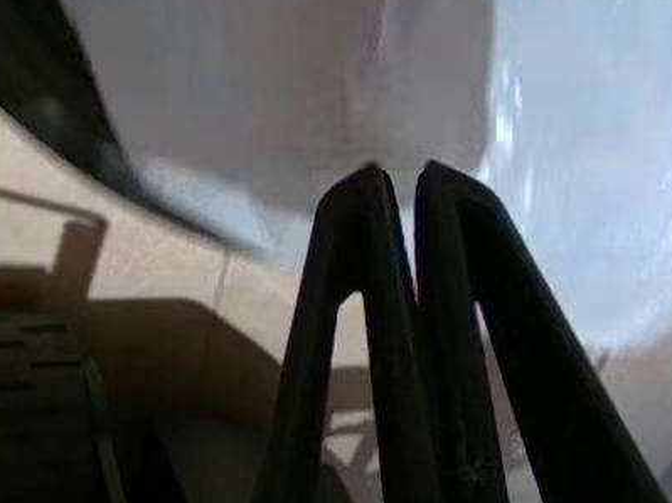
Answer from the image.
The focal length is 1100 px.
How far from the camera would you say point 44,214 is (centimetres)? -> 53.0 cm
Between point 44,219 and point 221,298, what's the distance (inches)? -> 4.9 in
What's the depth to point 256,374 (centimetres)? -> 67.3 cm
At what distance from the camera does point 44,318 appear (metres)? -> 0.535 m
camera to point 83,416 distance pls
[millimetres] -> 502 mm
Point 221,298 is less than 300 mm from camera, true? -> Nope
